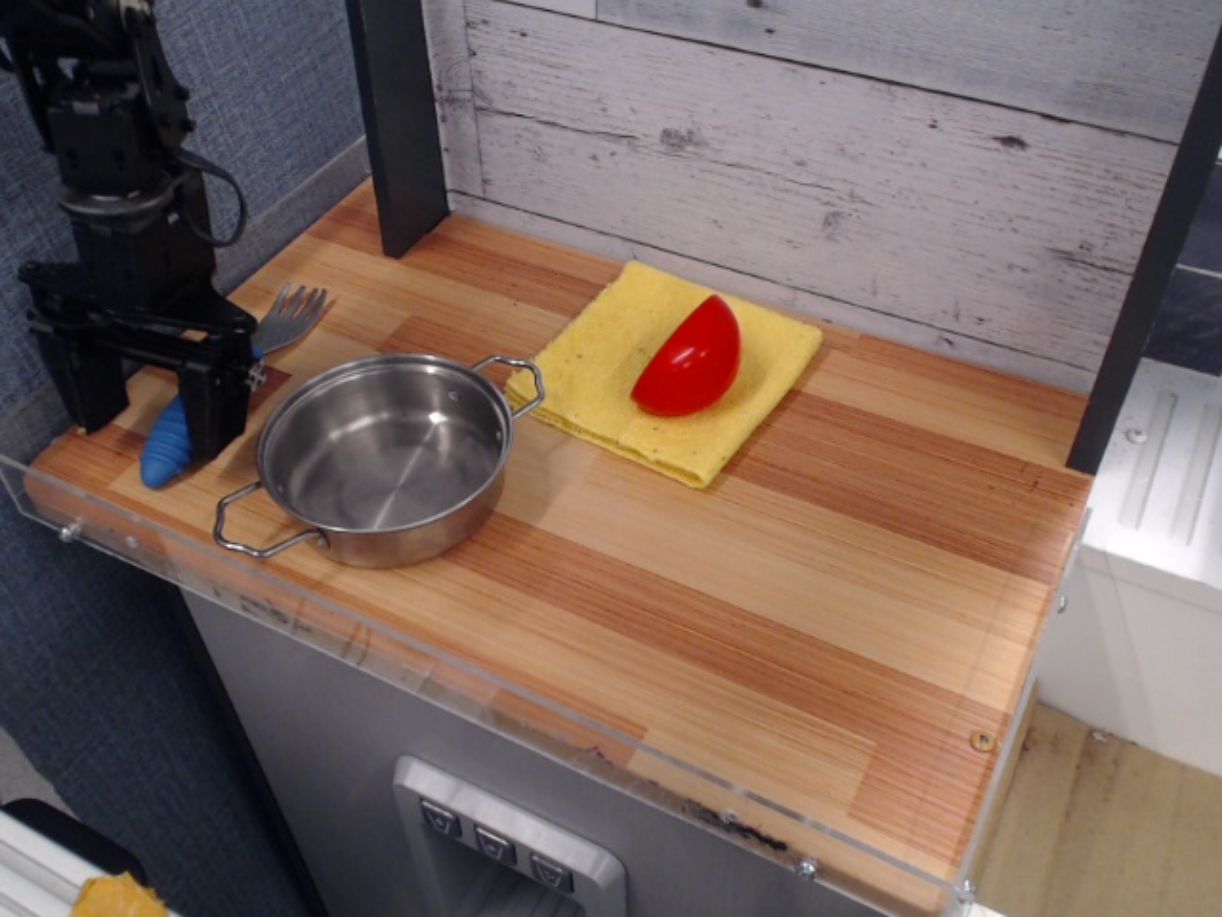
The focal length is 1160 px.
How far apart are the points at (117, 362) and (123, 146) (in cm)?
11.8
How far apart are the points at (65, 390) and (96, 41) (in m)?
0.161
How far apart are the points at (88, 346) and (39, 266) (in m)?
0.036
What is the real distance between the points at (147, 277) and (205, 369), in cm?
3.9
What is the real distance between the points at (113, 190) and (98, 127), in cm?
2.3
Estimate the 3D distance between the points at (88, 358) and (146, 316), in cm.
5.2
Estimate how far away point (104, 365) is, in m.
0.482
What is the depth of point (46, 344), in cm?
45.8
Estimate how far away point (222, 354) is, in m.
0.445
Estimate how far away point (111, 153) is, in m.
0.403
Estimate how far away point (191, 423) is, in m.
0.459
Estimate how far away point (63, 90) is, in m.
0.402
